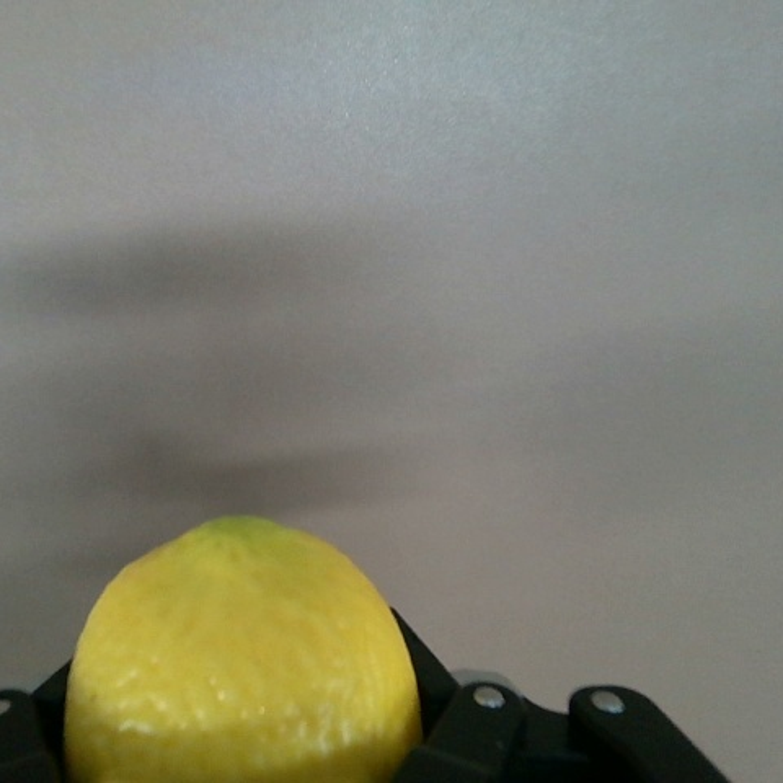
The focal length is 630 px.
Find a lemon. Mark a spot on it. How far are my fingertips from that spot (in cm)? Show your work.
Where the fingertips would meet: at (262, 623), depth ≈ 16.4 cm
Lemon: at (240, 659), depth ≈ 9.7 cm
Forward = object depth - fingertip depth = 9.7 - 16.4 = -6.7 cm
Right of the fingertips ≈ 0.1 cm
Down from the fingertips ≈ -1.9 cm
Total distance = √(forward² + right² + down²) = √((-6.7)² + 0.1² + (-1.9)²) = 7.0 cm
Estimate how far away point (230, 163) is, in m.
0.228
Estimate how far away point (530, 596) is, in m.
0.294
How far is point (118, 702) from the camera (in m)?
0.098
